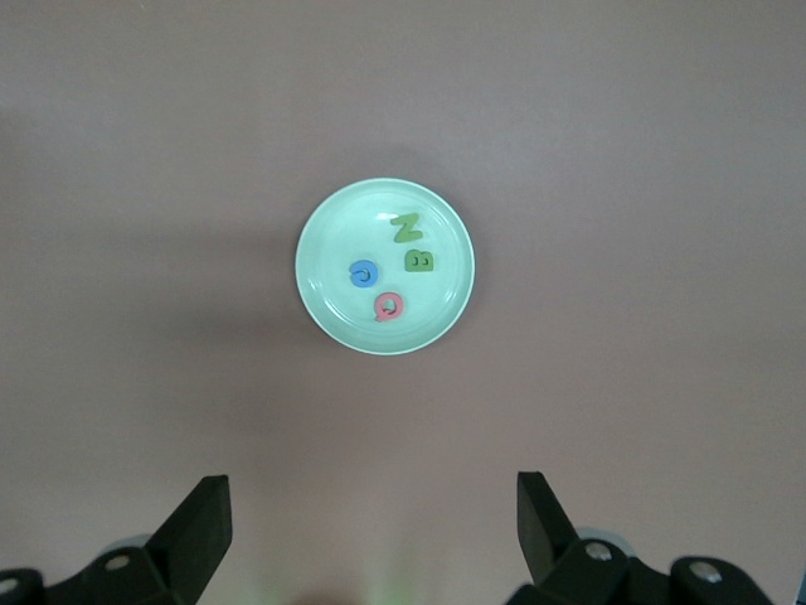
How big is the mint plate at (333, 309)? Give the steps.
Physical size ≈ 19.8 cm
Edge pixels: (322, 329), (448, 203)
Size in pixels = √((448 − 322)² + (329 − 203)²) = 178 px
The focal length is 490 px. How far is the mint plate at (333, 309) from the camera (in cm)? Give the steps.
Distance from the camera = focal length × physical size / size in pixels = 490 × 19.8 / 178 = 54.5 cm
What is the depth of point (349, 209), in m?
0.54
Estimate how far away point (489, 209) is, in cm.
54.8
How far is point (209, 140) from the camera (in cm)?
52.6
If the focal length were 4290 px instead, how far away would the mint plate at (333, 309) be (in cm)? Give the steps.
Distance from the camera = focal length × physical size / size in pixels = 4290 × 19.8 / 178 = 477.2 cm
